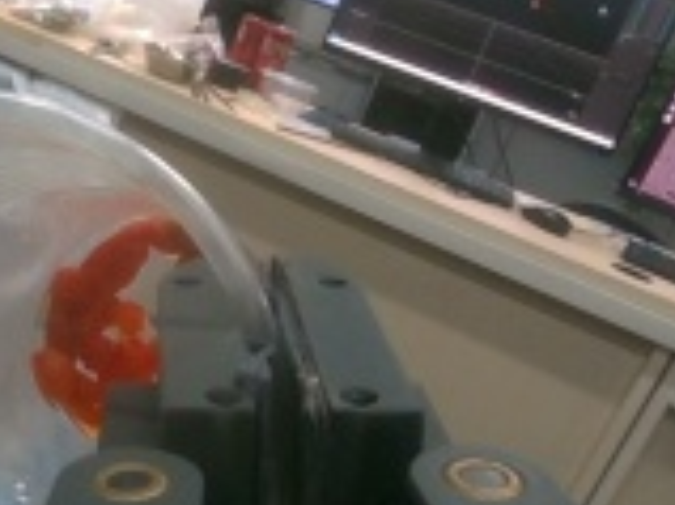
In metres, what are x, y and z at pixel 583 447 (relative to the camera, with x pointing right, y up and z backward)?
(0.378, -0.310, -1.550)

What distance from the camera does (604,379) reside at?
1.520m

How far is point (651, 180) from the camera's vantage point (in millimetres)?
1739

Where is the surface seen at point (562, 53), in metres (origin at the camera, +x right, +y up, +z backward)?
(0.387, 0.355, -1.749)

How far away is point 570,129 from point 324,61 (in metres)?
0.517

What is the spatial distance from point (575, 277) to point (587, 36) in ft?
1.655

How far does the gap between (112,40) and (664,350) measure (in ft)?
3.472

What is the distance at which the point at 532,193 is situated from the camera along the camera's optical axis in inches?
76.51

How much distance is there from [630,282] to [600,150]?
14.82 inches

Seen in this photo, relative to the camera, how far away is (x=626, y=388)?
1.515 meters

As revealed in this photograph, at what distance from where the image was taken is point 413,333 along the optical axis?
156.2 centimetres

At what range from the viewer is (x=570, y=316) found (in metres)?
1.506

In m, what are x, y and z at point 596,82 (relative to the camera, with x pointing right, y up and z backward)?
(0.444, 0.300, -1.748)

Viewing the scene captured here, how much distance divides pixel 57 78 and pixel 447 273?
0.731 metres

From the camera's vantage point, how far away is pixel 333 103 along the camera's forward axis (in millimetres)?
1940

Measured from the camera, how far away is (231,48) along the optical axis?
1.869m

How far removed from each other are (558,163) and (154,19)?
83.8cm

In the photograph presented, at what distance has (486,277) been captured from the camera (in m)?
1.519
